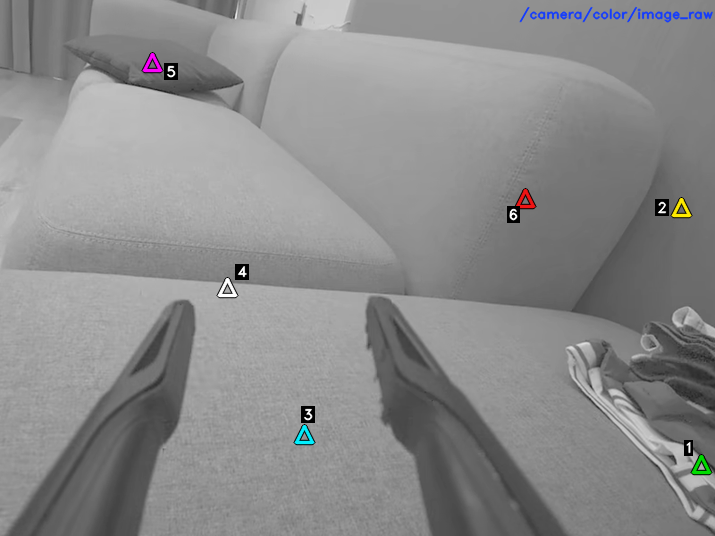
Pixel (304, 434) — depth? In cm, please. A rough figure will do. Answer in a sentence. The range from the camera to pixel (304, 434) is 24 centimetres.
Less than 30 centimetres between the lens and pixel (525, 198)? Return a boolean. False
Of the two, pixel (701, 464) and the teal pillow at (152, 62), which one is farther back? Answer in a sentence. Seen from the camera, of pixel (701, 464) and the teal pillow at (152, 62) the further one is the teal pillow at (152, 62).
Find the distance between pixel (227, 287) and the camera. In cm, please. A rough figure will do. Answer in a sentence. The estimated depth of pixel (227, 287) from the camera is 39 centimetres.
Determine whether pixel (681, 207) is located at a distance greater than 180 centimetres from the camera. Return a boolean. False
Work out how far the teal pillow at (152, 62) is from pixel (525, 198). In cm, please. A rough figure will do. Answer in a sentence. The distance separating the teal pillow at (152, 62) and pixel (525, 198) is roughly 129 centimetres.
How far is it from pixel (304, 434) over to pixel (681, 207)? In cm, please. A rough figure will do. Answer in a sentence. From pixel (304, 434) to pixel (681, 207) it is 75 centimetres.
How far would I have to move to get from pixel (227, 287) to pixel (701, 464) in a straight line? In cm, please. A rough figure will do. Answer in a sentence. The vector from pixel (227, 287) to pixel (701, 464) has a length of 38 centimetres.
